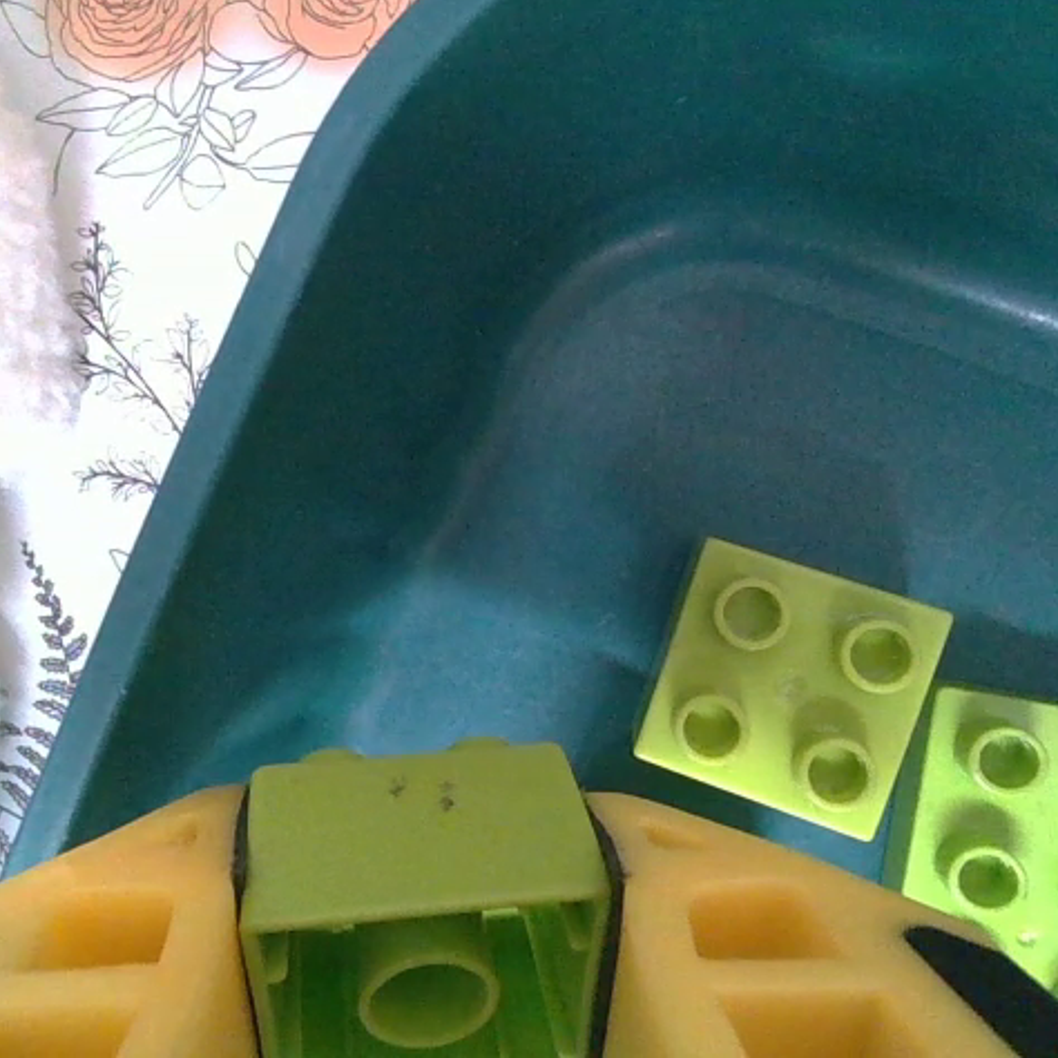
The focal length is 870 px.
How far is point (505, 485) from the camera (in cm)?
14.0
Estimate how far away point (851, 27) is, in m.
0.088
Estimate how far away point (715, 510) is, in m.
0.133
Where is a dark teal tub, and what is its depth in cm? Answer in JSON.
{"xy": [693, 391], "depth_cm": 13.3}
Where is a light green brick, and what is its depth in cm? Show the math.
Pixel: (420, 849)
Endpoints: (237, 899), (619, 899)
Span in pixels = 619 - 237 = 382 px
Physical span ≈ 3.2 cm
Depth = focal length × physical span / span in pixels = 870 × 3.2 / 382 = 7.3 cm
